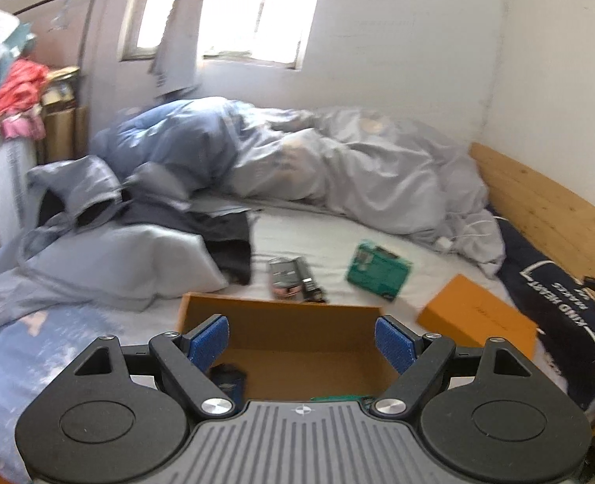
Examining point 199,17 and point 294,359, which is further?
point 199,17

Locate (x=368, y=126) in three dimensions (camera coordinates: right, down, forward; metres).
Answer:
(0.298, -0.489, 1.155)

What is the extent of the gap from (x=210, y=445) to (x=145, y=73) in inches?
62.05

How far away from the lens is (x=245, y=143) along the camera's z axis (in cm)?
99.0

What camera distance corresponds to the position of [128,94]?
116.4 centimetres

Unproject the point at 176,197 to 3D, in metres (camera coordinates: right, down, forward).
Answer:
(-0.327, -0.120, 0.740)

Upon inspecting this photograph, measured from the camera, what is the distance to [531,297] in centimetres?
71.1

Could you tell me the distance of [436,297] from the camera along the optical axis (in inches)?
24.62

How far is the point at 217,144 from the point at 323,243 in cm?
43.3

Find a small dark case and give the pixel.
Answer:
(282, 276)

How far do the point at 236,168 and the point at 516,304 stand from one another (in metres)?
1.029

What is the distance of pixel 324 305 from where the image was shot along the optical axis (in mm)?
420

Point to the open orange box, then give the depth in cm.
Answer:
(281, 310), 41.5 cm

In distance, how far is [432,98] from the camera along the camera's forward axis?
53.00 inches

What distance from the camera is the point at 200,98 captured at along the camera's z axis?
125.5cm

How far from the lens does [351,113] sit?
1.212 m

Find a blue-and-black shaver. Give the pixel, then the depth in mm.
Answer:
[227, 379], 356 mm

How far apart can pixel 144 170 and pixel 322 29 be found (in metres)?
1.085

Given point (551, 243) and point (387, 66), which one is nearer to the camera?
point (551, 243)

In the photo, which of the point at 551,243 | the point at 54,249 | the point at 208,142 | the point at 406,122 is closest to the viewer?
the point at 54,249
